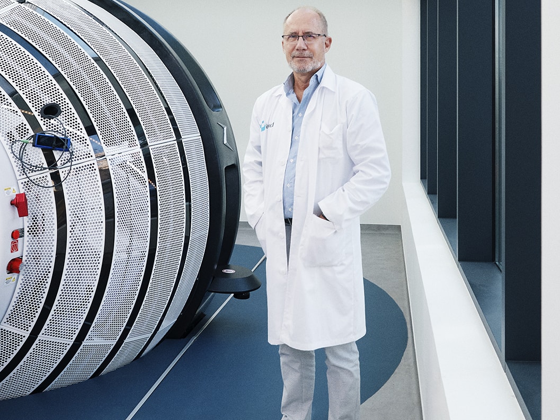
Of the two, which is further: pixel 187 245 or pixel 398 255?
pixel 398 255

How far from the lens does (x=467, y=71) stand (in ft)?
8.03

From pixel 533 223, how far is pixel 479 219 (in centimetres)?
112

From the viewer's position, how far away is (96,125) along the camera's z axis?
8.04ft

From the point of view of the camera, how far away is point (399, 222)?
23.7ft

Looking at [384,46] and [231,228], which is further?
[384,46]

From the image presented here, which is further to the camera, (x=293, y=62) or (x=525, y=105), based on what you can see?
(x=293, y=62)

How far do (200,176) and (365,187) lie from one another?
39.4 inches

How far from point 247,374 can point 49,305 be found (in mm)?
1036

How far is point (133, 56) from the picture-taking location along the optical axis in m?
2.76

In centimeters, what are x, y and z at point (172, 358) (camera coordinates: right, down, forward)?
(-51, 71, 320)

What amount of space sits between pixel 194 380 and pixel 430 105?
2924 millimetres

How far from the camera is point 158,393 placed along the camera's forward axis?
2.78 meters

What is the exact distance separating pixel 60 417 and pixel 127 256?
2.19 feet

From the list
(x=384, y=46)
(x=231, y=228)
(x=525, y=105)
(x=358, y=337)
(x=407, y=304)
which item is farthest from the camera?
(x=384, y=46)

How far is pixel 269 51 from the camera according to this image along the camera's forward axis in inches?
289

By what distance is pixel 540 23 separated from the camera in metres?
1.36

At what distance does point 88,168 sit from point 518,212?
1542 millimetres

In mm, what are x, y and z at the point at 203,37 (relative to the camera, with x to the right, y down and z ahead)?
(-821, -1867, 7424)

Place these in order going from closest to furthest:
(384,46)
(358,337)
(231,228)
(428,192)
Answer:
(358,337) < (231,228) < (428,192) < (384,46)

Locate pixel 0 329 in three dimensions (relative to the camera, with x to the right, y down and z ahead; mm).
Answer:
(-912, 391, 2229)

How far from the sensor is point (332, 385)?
2169 mm

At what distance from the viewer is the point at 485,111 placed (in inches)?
95.5
